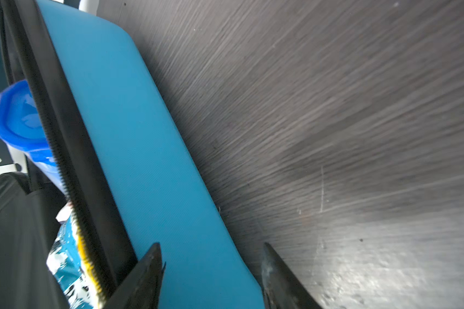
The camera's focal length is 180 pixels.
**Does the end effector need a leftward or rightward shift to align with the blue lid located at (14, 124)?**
left

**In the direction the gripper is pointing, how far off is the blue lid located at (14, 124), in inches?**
3 in

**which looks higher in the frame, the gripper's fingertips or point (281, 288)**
the gripper's fingertips

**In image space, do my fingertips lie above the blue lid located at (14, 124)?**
no

